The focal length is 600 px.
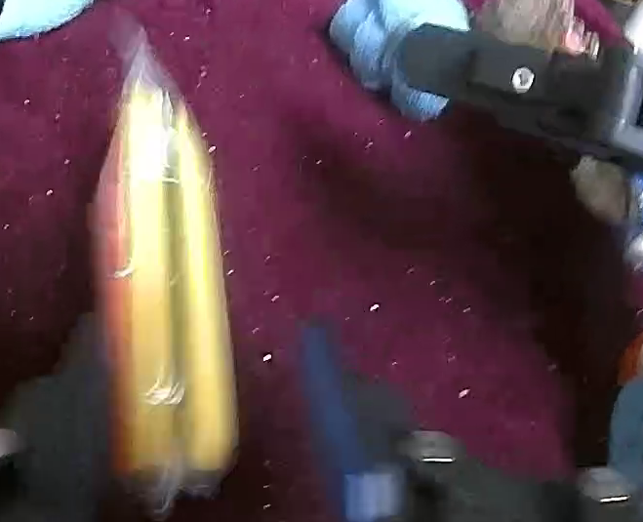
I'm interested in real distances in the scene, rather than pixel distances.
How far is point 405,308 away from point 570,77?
0.096m

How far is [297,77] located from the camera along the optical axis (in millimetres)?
227

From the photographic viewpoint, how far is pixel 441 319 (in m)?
0.196

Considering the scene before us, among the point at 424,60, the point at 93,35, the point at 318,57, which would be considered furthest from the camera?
the point at 318,57

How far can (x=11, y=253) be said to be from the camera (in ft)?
0.487

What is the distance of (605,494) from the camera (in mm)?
75

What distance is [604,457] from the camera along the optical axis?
0.641 ft

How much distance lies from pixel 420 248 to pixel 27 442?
6.14 inches

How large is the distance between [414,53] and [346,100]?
0.081 meters

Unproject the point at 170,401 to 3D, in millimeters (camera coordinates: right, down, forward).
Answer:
(-25, 24, 98)

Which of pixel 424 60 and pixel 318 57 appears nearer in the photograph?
pixel 424 60

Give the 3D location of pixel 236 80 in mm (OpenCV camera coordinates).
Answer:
(-31, -67, 213)

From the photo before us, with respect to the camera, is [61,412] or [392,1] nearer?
[61,412]

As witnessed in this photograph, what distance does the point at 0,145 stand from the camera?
0.530 ft

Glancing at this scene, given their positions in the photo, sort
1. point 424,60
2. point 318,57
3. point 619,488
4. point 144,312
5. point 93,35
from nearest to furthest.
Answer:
point 619,488, point 144,312, point 424,60, point 93,35, point 318,57

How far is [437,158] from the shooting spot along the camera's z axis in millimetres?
235

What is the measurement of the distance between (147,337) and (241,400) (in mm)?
62

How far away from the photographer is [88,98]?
18.3 centimetres

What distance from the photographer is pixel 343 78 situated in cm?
23.7

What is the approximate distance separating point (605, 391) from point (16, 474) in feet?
0.679

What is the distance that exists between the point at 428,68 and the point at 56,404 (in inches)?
4.70

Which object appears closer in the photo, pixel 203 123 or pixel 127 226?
pixel 127 226

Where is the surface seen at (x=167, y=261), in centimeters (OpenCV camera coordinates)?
(-2.8, 0.0, 10.8)
